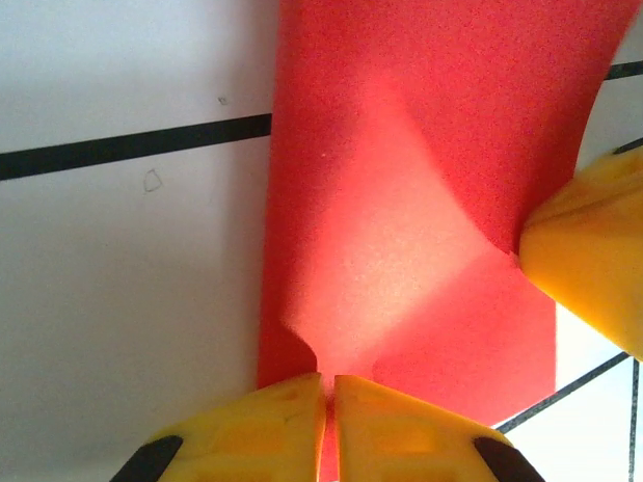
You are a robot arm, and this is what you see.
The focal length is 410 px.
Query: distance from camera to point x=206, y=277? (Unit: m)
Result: About 0.08 m.
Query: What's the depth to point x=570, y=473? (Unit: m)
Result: About 0.15 m.
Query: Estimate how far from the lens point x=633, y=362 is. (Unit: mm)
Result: About 155 mm.
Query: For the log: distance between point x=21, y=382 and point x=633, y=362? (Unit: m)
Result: About 0.19 m.
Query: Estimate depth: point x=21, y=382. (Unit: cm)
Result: About 7 cm.
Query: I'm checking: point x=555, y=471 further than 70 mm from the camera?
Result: Yes.
